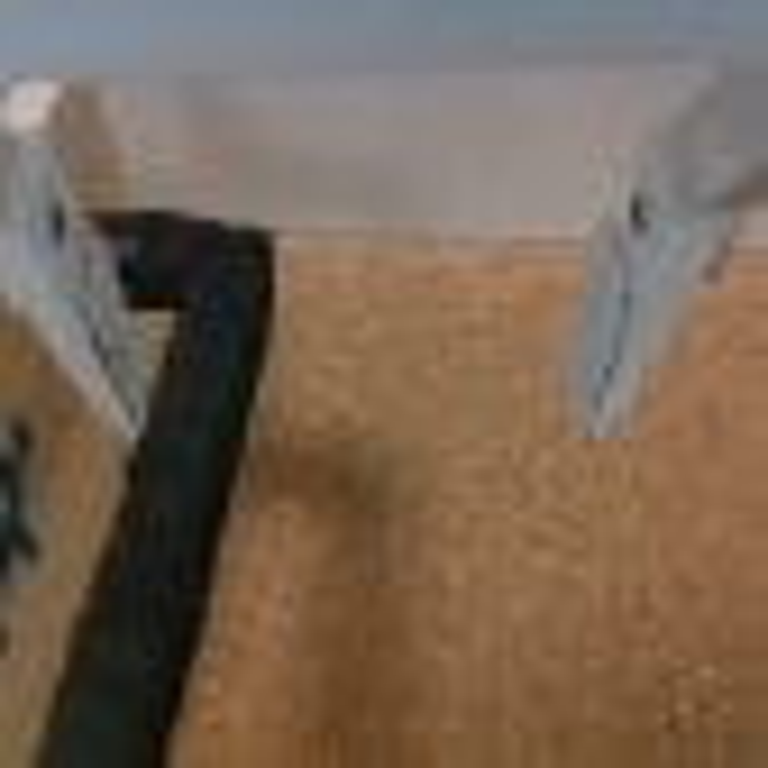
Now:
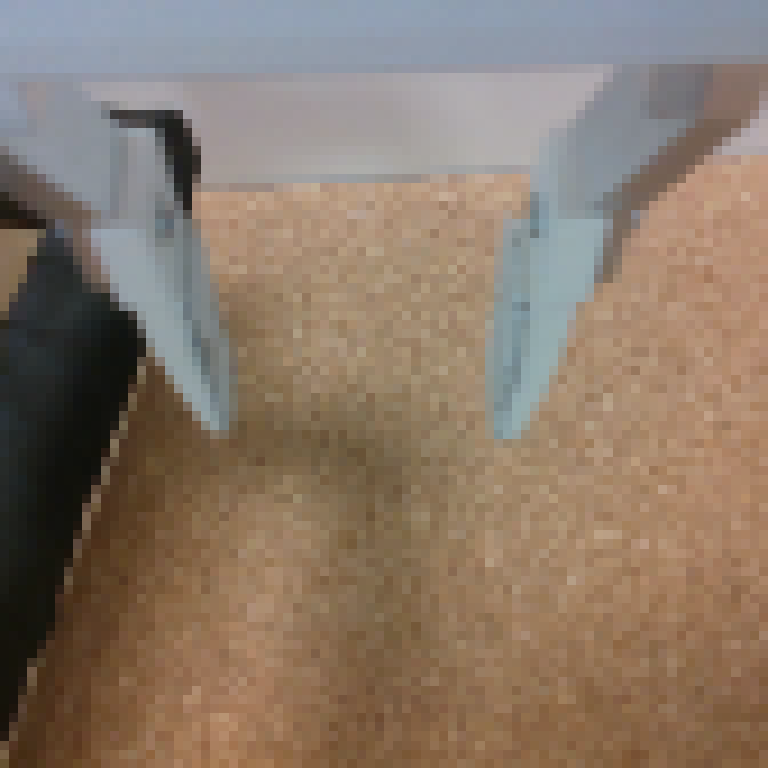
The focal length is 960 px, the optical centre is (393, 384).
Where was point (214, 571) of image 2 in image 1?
[222, 579]
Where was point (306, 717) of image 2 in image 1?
[305, 704]
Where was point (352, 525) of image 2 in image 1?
[340, 545]
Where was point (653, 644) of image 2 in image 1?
[585, 653]
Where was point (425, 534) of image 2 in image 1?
[402, 555]
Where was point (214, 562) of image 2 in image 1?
[222, 571]
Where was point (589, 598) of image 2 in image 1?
[536, 614]
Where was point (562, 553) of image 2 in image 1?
[515, 576]
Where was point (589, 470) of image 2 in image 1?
[537, 509]
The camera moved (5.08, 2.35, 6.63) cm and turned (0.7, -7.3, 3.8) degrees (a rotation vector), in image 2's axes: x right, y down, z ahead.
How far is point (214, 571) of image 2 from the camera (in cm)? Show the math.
Same point in image 1: (222, 579)
Lens distortion: small
Corrected for the turn = (222, 579) rotated by (-0.7, 7.3, -3.8) degrees = (359, 595)
Parallax in x = 359 - 214 = 145 px
Pixels from centre = 359 - 393 = -34 px
Depth = (focal length × move right - pixels from centre × move ahead) / parallax = (960 × 5.08 - (-34) × 6.63) / 145 = (4876.8 - (-225.42)) / 145 = 5102.22 / 145 = 35.2 cm
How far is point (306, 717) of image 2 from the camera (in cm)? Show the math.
Same point in image 1: (305, 704)
Lens distortion: small
Corrected for the turn = (305, 704) rotated by (-0.7, 7.3, -3.8) degrees = (449, 717)
Parallax in x = 449 - 306 = 143 px
Pixels from centre = 449 - 393 = 56 px
Depth = (focal length × move right - pixels from centre × move ahead) / parallax = (960 × 5.08 - 56 × 6.63) / 143 = (4876.8 - 371.28) / 143 = 4505.52 / 143 = 31.5 cm
